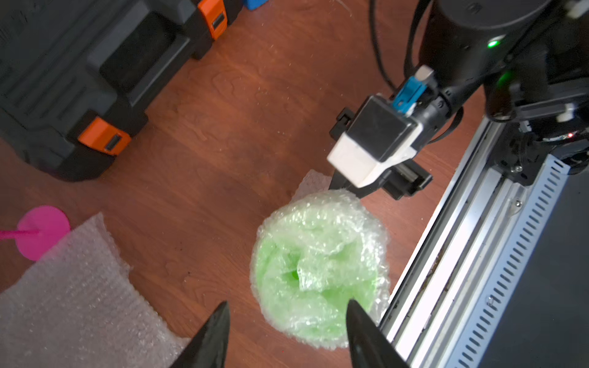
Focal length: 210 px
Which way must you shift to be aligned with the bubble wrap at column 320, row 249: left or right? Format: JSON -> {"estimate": "right"}
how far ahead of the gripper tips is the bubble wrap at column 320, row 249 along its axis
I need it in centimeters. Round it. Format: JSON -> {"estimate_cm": 5}
